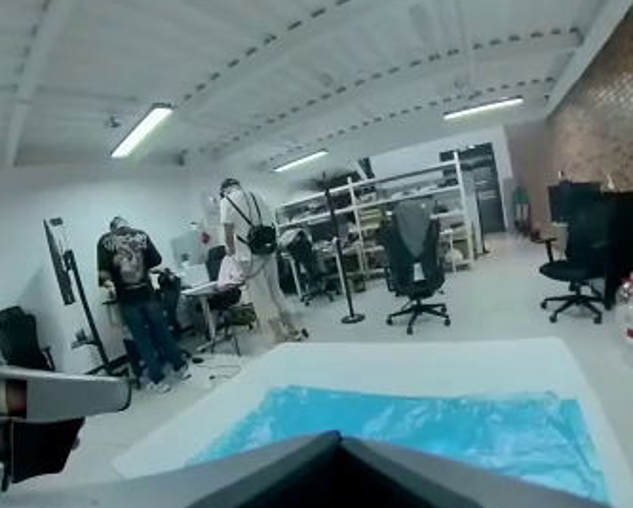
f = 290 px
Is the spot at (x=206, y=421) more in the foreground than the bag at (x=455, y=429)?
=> nope
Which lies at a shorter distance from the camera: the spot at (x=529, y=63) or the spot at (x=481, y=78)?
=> the spot at (x=529, y=63)
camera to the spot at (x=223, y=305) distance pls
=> 3.52 m
